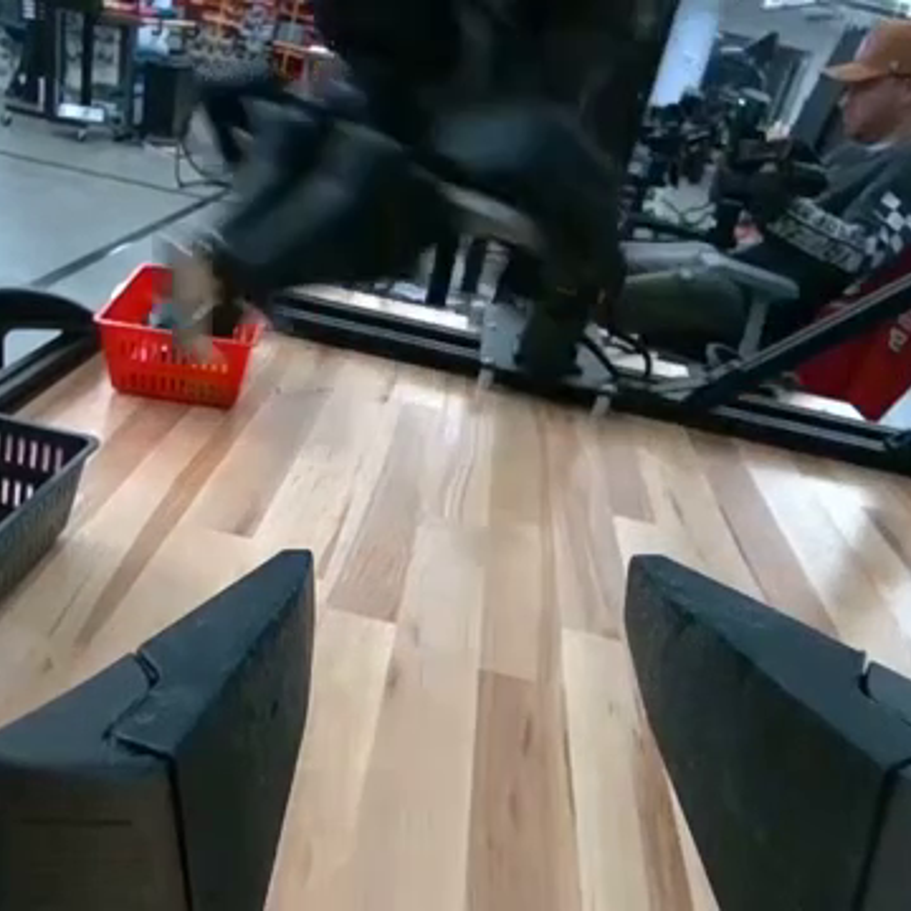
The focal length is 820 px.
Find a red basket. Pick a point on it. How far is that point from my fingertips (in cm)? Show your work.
Where the fingertips would meet: pixel (476, 606), depth ≈ 11.0 cm
Red basket: pixel (150, 370), depth ≈ 59.4 cm
Forward = object depth - fingertip depth = 59.4 - 11.0 = 48.4 cm
Right of the fingertips ≈ -19.1 cm
Down from the fingertips ≈ -8.6 cm
Total distance = √(forward² + right² + down²) = √(48.4² + (-19.1)² + (-8.6)²) = 52.7 cm
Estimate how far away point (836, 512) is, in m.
0.66
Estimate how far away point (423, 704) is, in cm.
38.0
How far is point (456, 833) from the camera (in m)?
0.32
